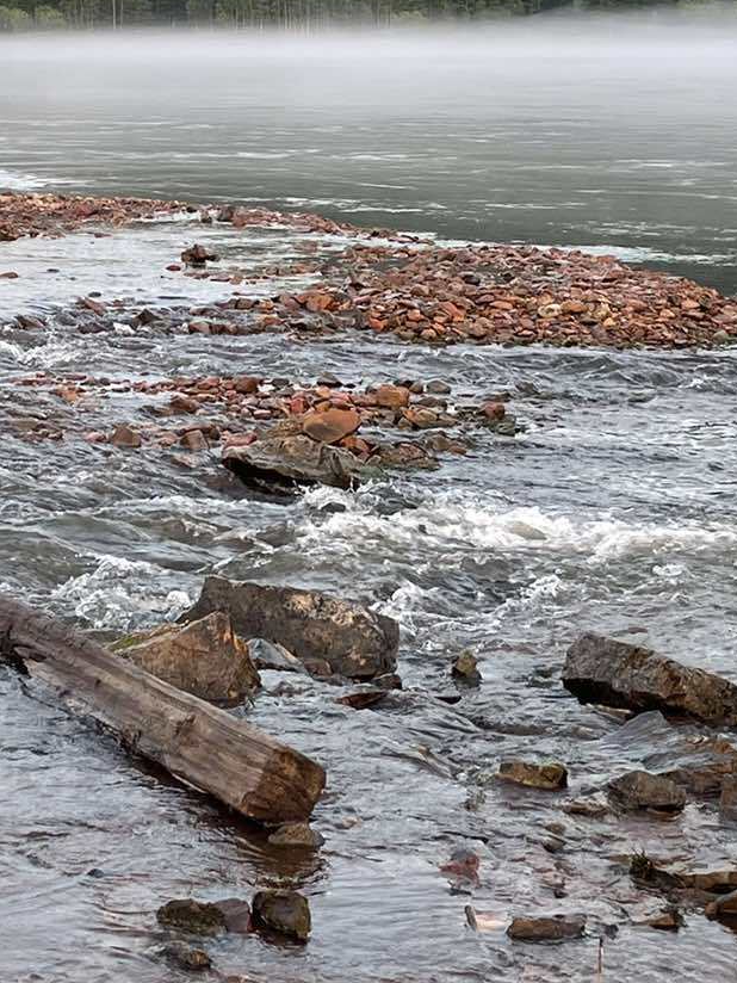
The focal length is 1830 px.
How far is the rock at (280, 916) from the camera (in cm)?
750.0
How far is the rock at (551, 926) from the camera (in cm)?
739.1
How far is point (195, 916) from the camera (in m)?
7.508
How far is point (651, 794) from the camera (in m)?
8.703
